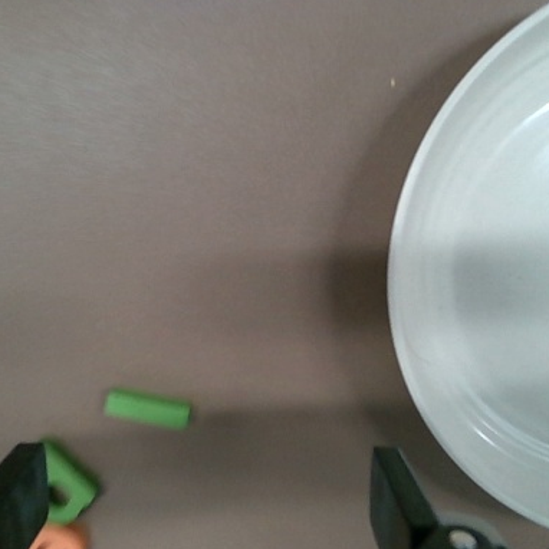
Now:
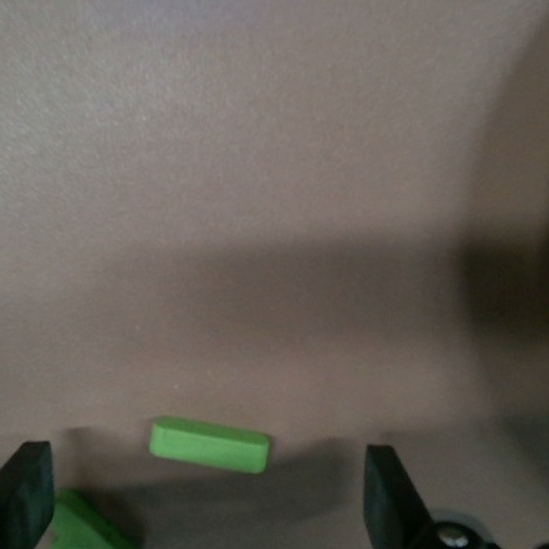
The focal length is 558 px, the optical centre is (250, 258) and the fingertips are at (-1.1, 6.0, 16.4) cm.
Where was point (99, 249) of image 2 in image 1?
[77, 262]
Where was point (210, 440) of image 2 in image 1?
[148, 406]
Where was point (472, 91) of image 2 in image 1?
[338, 164]
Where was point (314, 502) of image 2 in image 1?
[220, 452]
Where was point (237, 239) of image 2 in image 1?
[175, 258]
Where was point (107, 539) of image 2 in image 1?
[71, 473]
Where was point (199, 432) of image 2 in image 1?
[140, 400]
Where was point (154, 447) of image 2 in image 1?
[108, 409]
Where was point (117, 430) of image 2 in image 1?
[82, 396]
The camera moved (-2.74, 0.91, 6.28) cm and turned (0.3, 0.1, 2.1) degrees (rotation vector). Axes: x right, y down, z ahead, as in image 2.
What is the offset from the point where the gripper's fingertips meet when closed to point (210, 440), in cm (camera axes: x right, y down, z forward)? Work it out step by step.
Match in image 1: (148, 406)
Lens distortion: small
Without the rotation = (148, 406) rotated by (-0.3, -0.1, -2.1) degrees = (152, 413)
Disparity in x = 152 - 210 = -58 px
Pixels from centre = 152 - 250 = -98 px
Depth = (focal length * move right - pixels from centre * move ahead) / disparity = (558 * (-2.74) - (-98) * 6.28) / (-58) = (-1528.92 - (-615.44)) / (-58) = -913.48 / (-58) = 15.7 cm
Right of the camera = (x - centre x) * depth / focal length = (210 - 250) * 15.7 / 558 = -1.1 cm
Down from the camera = (y - centre y) * depth / focal length = (440 - 258) * 15.7 / 558 = 5.1 cm
Offset = (right, down, depth) - fingertips = (-1.1, 5.1, 15.7) - (-1.1, 6.0, 16.4) = (0.0, -0.9, -0.7) cm
Would the fingertips close on that exact spot? yes
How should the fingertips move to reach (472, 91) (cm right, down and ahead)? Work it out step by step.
Match in image 1: (338, 164)
Lens distortion: small
Without the rotation = (338, 164) rotated by (-0.3, -0.1, -2.1) degrees = (333, 164)
Disparity in x = 333 - 472 = -139 px
Pixels from centre = 333 - 250 = 83 px
Depth = (focal length * move right - pixels from centre * move ahead) / disparity = (558 * (-2.74) - 83 * 6.28) / (-139) = (-1528.92 - 521.24) / (-139) = -2050.16 / (-139) = 14.7 cm
Right of the camera = (x - centre x) * depth / focal length = (472 - 250) * 14.7 / 558 = 5.8 cm
Down from the camera = (y - centre y) * depth / focal length = (91 - 258) * 14.7 / 558 = -4.4 cm
Offset = (right, down, depth) - fingertips = (5.8, -4.4, 14.7) - (-1.1, 6.0, 16.4) = (6.9, -10.4, -1.7) cm
Would the fingertips close on that exact spot? no
